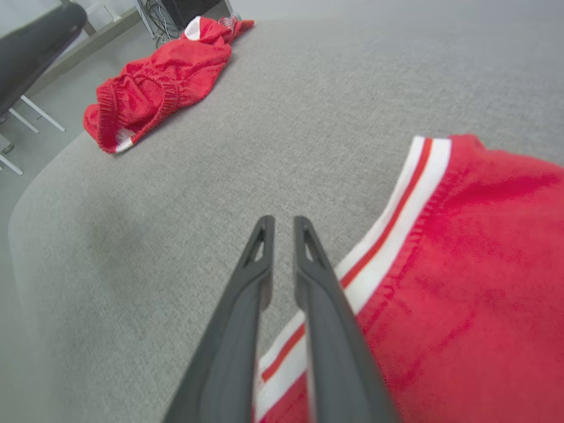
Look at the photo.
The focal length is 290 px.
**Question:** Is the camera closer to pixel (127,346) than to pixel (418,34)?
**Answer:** yes

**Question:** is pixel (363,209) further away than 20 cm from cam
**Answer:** no

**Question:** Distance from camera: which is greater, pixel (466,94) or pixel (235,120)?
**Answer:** pixel (235,120)

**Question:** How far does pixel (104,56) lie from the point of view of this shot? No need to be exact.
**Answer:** 245 cm

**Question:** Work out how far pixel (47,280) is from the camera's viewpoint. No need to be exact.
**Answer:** 25 cm

